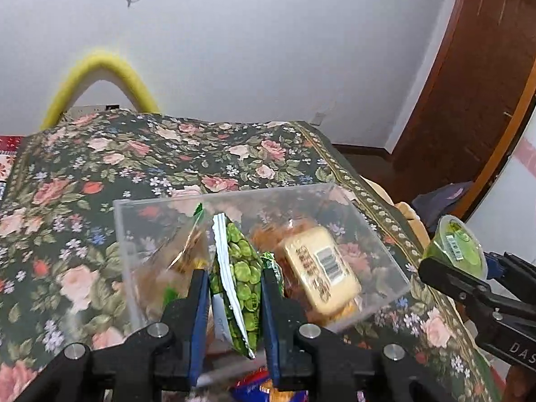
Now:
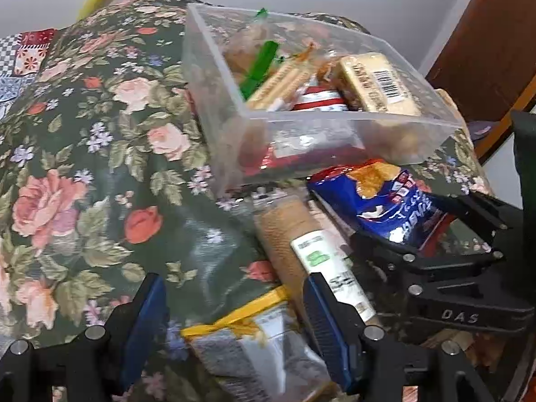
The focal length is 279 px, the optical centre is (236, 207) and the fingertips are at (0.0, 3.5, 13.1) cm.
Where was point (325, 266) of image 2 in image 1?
out of view
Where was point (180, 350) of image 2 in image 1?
out of view
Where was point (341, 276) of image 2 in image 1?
out of view
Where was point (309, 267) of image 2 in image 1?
out of view
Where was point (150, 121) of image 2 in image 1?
[93, 325]
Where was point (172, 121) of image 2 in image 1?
[113, 324]
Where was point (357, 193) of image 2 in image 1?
out of view
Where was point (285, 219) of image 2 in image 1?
out of view
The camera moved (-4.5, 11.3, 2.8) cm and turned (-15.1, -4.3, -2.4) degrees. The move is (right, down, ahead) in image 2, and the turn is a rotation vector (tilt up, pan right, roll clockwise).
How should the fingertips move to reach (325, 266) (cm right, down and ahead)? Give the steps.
In image 1: out of view, so can't triangulate
Depth by eye ≈ 14.1 cm
Right of the camera ≈ 4.8 cm
Down from the camera ≈ 3.2 cm
Offset = (right, down, depth) - fingertips = (4.8, 3.2, 14.1) - (0.0, 3.5, 13.1) = (4.8, -0.3, 1.0) cm
Is that point where the fingertips would close? maybe
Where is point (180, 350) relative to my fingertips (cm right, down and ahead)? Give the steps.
In image 1: out of view, so can't triangulate
Depth by eye ≈ 14.8 cm
Right of the camera ≈ -3.3 cm
Down from the camera ≈ 8.6 cm
Offset = (right, down, depth) - fingertips = (-3.3, 8.6, 14.8) - (0.0, 3.5, 13.1) = (-3.3, 5.1, 1.7) cm
Is that point where the fingertips would close? no
